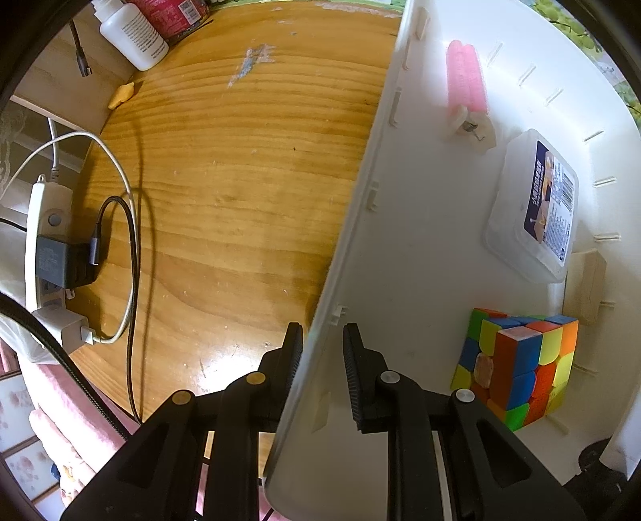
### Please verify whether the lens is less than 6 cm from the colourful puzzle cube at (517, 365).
No.

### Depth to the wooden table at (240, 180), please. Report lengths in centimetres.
17.3 cm.

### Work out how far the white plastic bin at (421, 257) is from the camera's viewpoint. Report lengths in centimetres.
13.6 cm.

